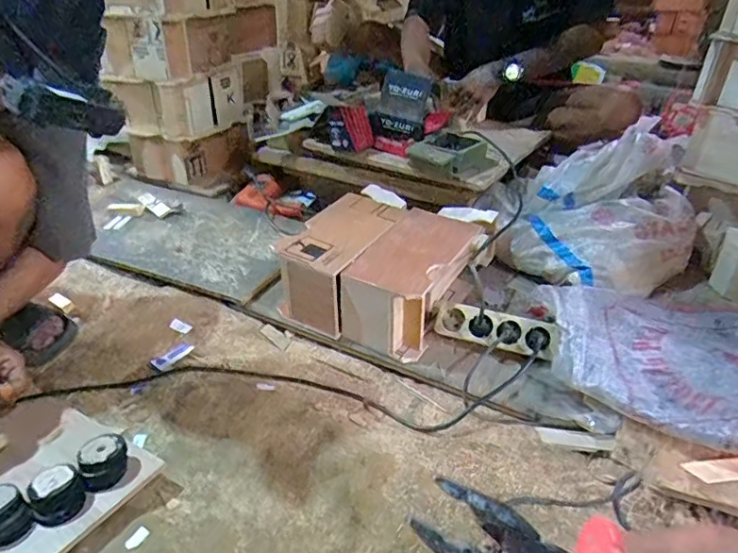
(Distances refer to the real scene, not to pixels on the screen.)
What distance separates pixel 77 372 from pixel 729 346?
3.286 ft

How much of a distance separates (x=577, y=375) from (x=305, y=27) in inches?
66.92

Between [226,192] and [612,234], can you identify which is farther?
[226,192]

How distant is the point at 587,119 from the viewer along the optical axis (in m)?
1.231

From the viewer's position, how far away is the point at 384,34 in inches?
57.98

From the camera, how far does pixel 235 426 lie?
2.383 ft

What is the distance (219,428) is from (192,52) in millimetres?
908

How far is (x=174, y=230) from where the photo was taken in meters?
1.163

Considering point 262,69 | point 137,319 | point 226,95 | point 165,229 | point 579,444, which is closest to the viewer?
point 579,444

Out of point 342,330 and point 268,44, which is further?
point 268,44

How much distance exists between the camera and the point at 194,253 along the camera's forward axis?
3.543 ft

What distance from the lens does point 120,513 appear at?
0.611 meters

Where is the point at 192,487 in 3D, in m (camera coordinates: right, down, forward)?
(-0.215, 0.257, 0.655)

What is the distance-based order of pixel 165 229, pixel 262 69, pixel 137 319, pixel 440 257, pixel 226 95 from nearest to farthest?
pixel 440 257
pixel 137 319
pixel 165 229
pixel 226 95
pixel 262 69

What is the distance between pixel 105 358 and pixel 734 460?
902mm

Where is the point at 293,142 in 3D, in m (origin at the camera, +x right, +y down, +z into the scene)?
(-0.173, -0.306, 1.224)

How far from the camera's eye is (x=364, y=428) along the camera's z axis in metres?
0.739

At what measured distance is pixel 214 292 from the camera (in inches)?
38.13

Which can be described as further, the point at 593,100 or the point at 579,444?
the point at 593,100

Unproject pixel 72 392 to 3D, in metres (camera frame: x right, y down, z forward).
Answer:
(-0.441, 0.172, 0.799)

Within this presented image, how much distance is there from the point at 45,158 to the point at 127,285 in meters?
0.342

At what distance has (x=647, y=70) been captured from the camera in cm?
176.6

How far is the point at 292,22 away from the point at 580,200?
140.8cm
